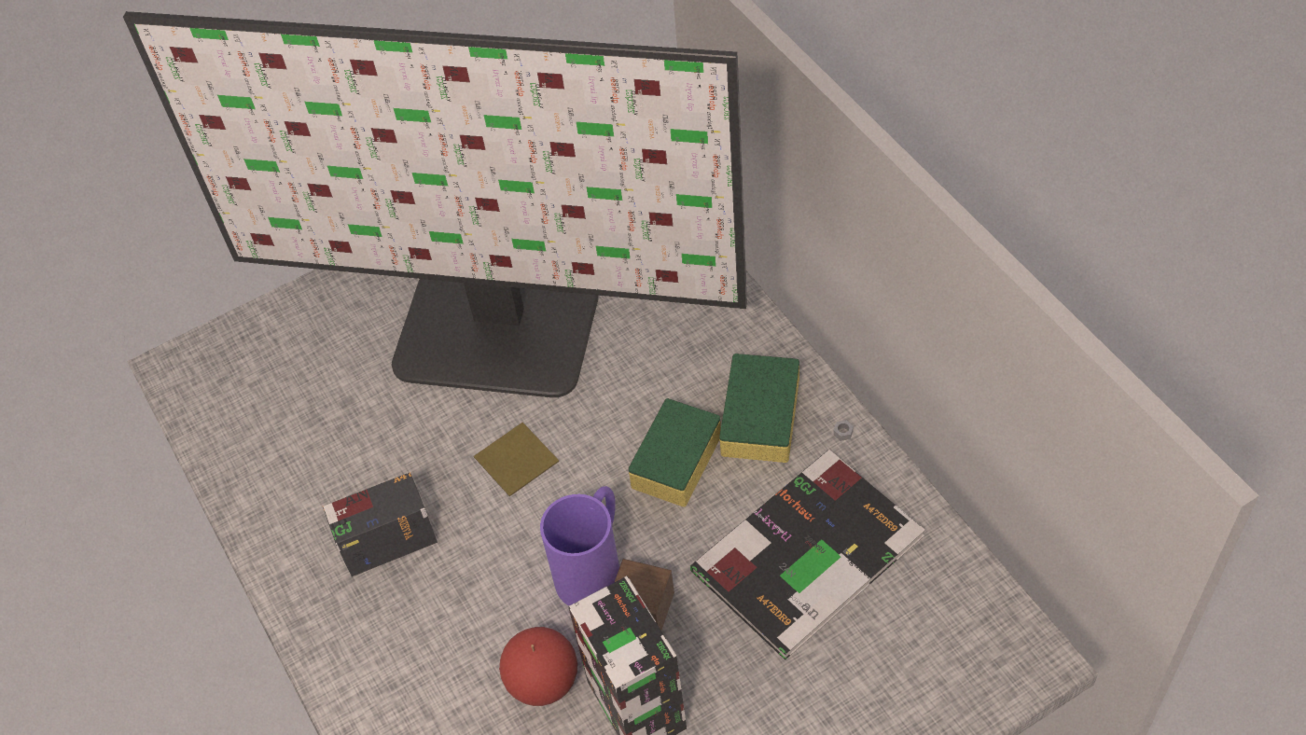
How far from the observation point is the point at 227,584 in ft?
8.672

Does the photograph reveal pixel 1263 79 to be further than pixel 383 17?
No

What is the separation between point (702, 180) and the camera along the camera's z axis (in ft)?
5.017

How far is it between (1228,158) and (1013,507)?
1586 mm

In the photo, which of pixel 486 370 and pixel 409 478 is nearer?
pixel 409 478

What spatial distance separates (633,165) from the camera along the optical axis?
1.529m

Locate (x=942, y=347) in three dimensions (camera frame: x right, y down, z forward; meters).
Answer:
(0.321, -0.022, 1.715)

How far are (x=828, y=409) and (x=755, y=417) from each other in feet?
0.314

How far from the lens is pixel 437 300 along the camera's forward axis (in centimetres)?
183.3

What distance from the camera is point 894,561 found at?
159.7cm

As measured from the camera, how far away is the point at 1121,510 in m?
1.534

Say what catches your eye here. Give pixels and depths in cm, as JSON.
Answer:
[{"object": "mug", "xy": [577, 534], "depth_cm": 159.7}, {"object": "tile", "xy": [516, 459], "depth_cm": 170.2}]

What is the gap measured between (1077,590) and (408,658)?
2.403 ft

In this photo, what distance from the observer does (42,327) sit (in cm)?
300.9

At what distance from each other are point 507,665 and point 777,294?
2.532 feet

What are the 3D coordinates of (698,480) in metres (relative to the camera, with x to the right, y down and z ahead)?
(0.049, 0.122, 1.667)

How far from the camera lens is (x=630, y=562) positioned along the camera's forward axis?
156.1cm

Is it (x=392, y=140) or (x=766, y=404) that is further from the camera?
(x=766, y=404)
